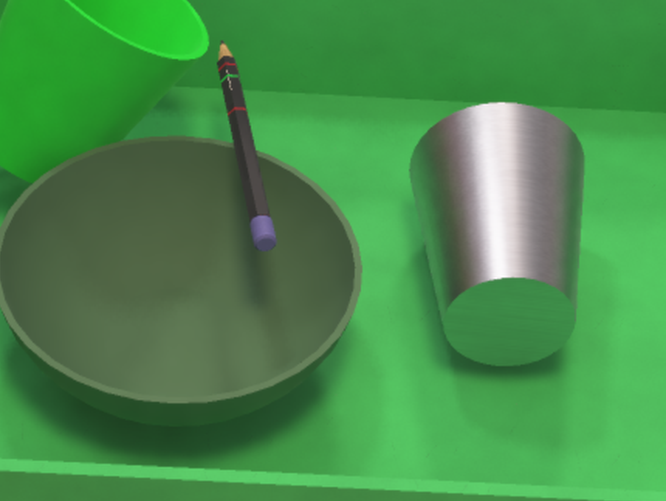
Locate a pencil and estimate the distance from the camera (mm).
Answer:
(245, 152), 852 mm

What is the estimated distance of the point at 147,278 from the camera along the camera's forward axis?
2.866ft

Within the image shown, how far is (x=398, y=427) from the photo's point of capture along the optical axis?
0.83 m

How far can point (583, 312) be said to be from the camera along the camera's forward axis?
88.6cm

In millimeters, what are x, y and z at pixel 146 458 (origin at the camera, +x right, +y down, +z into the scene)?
(-76, 84, 810)

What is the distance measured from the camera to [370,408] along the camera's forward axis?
2.749ft

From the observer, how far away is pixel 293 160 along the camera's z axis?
3.085 feet

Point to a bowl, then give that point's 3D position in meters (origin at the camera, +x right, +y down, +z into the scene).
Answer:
(174, 279), at (-0.069, 0.013, 0.875)

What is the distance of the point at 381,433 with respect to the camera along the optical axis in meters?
0.83

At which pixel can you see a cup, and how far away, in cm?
(502,228), 82.2 cm

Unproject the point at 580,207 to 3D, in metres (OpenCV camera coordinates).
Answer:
(0.105, -0.018, 0.860)

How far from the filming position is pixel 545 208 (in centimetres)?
83.3

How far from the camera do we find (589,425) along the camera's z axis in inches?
33.10
